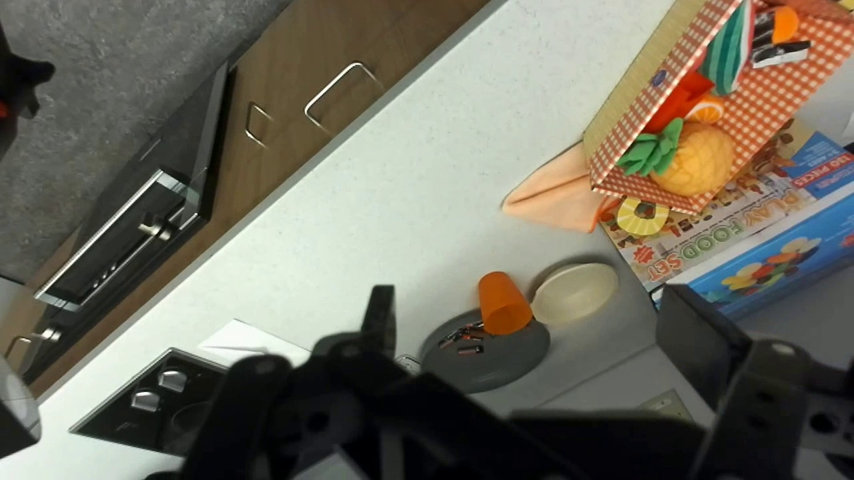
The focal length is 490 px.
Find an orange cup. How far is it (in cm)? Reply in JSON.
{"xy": [500, 300], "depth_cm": 77.9}
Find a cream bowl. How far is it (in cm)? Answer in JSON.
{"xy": [577, 293], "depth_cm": 85.9}
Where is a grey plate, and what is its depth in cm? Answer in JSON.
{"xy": [486, 367], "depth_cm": 94.5}
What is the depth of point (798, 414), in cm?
8.7
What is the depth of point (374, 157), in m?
0.624
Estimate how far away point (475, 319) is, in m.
0.866
